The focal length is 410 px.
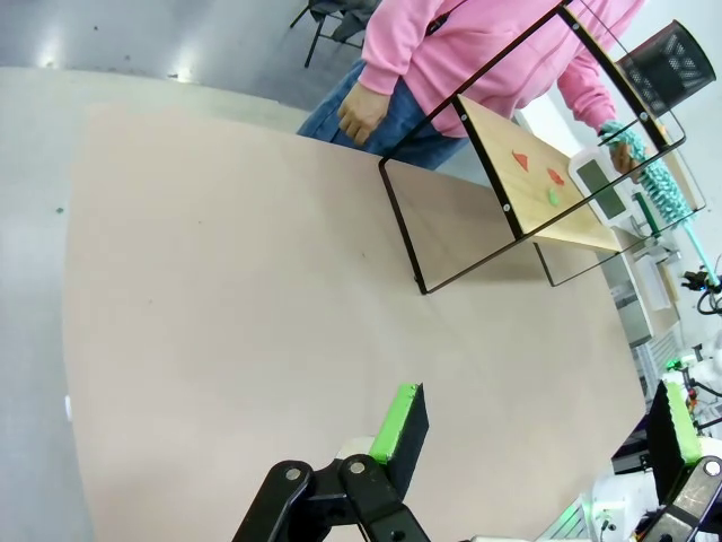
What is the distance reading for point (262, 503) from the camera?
86 mm

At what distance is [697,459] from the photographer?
0.08 meters

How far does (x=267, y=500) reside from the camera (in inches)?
3.43

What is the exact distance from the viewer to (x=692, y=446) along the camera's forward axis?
8.5 centimetres

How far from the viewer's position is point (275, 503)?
0.09m

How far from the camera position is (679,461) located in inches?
3.33

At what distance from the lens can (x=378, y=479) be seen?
0.09m

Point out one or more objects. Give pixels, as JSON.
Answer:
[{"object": "shelf", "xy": [502, 158]}]
